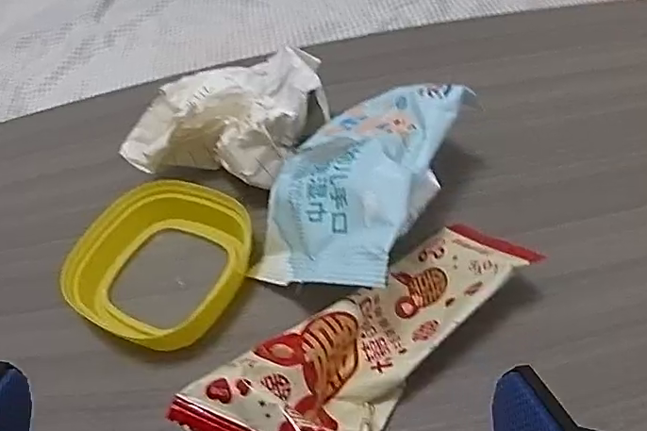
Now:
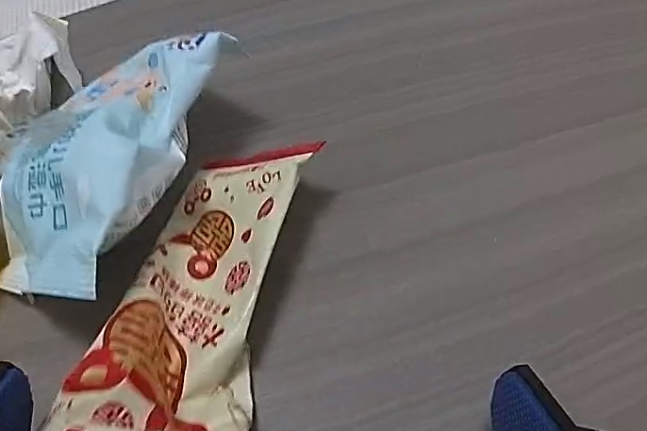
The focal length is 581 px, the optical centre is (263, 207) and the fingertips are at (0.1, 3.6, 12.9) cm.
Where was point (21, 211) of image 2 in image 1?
[296, 216]
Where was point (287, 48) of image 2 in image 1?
[495, 102]
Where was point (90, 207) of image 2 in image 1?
[377, 216]
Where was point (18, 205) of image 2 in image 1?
[293, 210]
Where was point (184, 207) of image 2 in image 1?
[419, 254]
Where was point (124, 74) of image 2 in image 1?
[371, 110]
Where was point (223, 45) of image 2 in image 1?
[464, 97]
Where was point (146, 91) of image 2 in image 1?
[398, 127]
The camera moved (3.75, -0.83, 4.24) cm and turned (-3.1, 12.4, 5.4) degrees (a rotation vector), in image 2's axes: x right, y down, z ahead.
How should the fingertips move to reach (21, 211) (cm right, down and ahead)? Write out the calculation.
Match in image 1: (296, 216)
Lens distortion: too large to triangulate
Estimated depth ≈ 15.5 cm
Right of the camera ≈ -6.9 cm
Down from the camera ≈ 0.1 cm
Offset = (right, down, depth) - fingertips = (-6.9, 0.1, 15.5) - (0.1, 3.6, 12.9) = (-7.0, -3.5, 2.6) cm
Would closing now pinch that exact spot? no
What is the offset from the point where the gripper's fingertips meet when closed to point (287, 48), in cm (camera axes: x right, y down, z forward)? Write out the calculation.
Match in image 1: (495, 102)
Lens distortion: too large to triangulate
Estimated depth ≈ 23.0 cm
Right of the camera ≈ 1.0 cm
Down from the camera ≈ -6.5 cm
Offset = (right, down, depth) - fingertips = (1.0, -6.5, 23.0) - (0.1, 3.6, 12.9) = (0.9, -10.1, 10.1) cm
Would closing now pinch that exact spot? no
